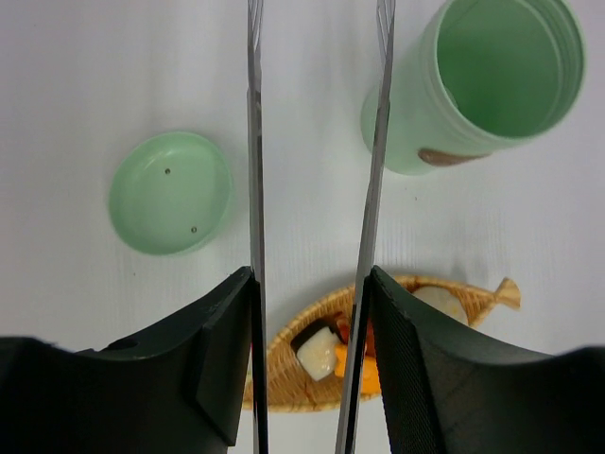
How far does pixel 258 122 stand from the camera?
359mm

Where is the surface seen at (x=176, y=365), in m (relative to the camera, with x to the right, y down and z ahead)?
(-0.024, 0.025, 0.066)

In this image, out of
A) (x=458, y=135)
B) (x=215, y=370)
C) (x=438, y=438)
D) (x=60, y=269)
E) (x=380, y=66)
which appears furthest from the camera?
(x=380, y=66)

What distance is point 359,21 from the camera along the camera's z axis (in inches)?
14.68

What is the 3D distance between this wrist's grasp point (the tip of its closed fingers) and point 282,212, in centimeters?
21.8

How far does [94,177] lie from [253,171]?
148 mm

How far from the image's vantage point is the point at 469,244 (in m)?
0.389

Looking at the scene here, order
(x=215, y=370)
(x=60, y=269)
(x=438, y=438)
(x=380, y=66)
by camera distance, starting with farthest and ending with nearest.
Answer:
(x=380, y=66) > (x=60, y=269) > (x=215, y=370) > (x=438, y=438)

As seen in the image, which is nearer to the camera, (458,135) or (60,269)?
(458,135)

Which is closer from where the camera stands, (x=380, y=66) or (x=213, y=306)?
(x=213, y=306)

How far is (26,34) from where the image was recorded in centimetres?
33.3

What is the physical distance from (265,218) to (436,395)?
0.304 metres

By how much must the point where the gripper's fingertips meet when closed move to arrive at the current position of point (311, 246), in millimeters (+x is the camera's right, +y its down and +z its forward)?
(3, -1, 218)

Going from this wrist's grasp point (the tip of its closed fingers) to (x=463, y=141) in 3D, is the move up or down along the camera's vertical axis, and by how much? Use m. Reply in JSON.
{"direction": "up", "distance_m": 0.076}

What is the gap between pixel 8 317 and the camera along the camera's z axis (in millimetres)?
331

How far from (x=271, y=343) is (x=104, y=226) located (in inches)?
7.45

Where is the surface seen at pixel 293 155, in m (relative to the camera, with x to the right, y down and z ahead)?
(-0.014, -0.071, 0.364)

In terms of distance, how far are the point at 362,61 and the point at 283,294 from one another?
0.248m

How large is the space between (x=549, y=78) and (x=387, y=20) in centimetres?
18.9

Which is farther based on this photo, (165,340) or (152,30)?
(152,30)

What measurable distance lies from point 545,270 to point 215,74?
40.4 cm

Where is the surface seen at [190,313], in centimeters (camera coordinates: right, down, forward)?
(-3.1, 2.2, 9.6)

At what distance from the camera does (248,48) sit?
0.358 metres

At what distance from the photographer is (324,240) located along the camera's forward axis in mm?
369

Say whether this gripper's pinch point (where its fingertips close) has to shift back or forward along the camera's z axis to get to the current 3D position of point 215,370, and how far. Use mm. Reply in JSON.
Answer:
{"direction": "back", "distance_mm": 59}

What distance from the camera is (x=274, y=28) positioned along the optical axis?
0.362 metres

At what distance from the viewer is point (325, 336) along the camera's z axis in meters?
0.330
